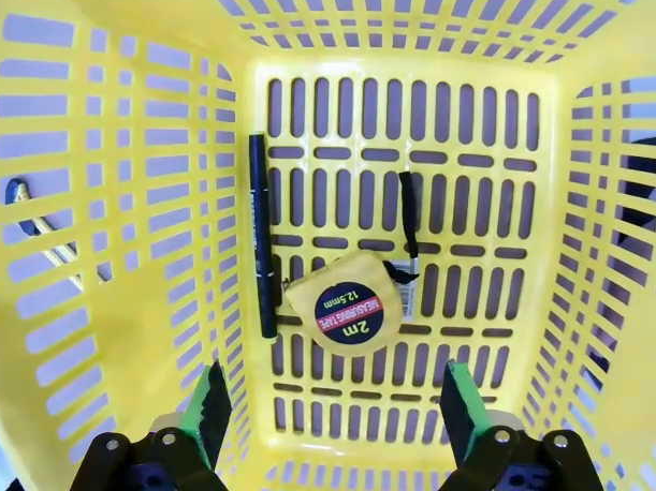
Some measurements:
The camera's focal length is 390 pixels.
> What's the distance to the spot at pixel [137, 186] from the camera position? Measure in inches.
The spot at pixel [137, 186] sits about 5.5 inches away.
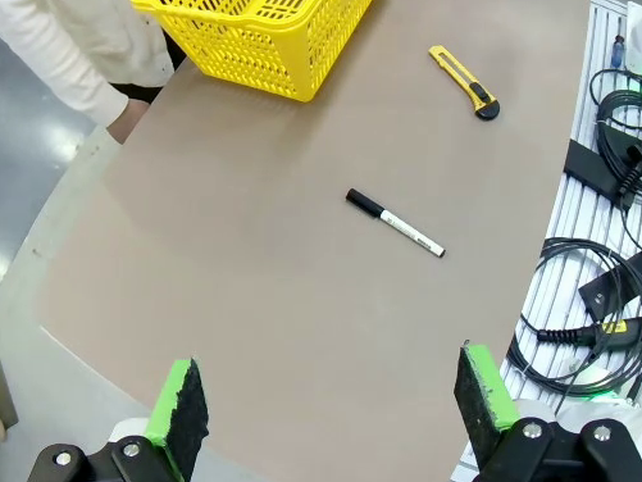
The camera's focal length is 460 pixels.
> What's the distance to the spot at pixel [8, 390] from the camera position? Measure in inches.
The spot at pixel [8, 390] sits about 57.4 inches away.
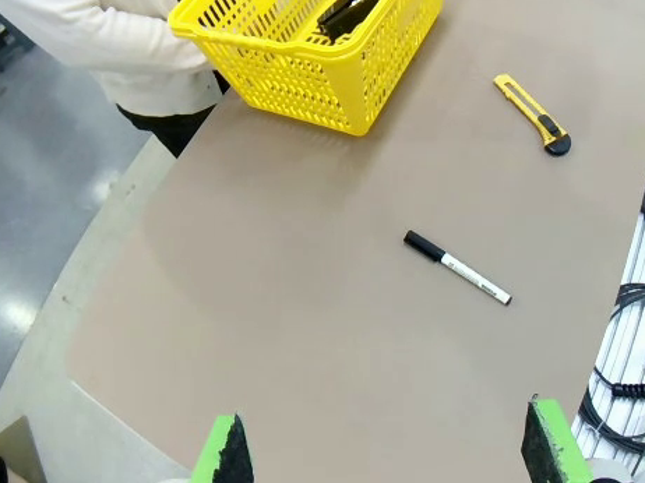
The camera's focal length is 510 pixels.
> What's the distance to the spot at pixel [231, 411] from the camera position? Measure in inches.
The spot at pixel [231, 411] sits about 20.8 inches away.
